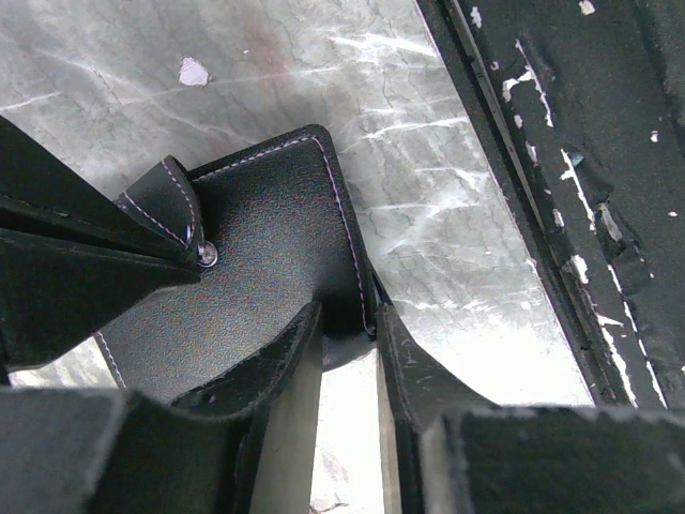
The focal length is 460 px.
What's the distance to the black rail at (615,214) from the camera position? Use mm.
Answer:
137 millimeters from the camera.
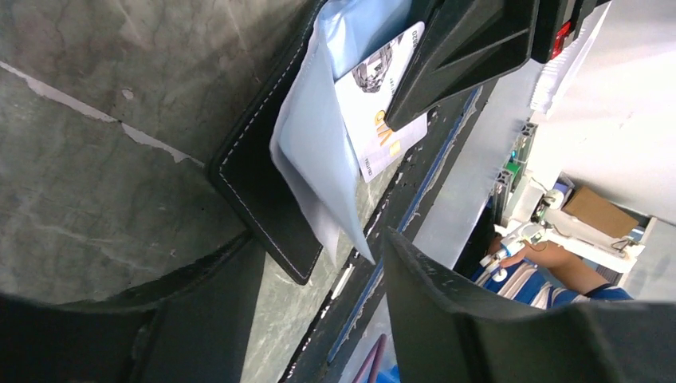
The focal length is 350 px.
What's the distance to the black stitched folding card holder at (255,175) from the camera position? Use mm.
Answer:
126 millimeters from the camera.
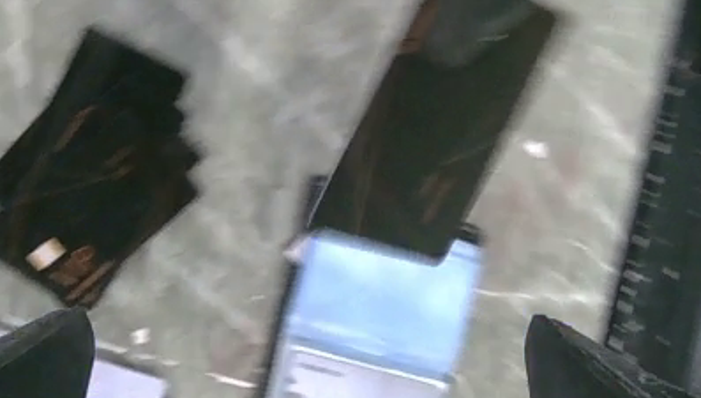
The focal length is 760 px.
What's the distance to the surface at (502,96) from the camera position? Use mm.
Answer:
225 millimeters from the camera.
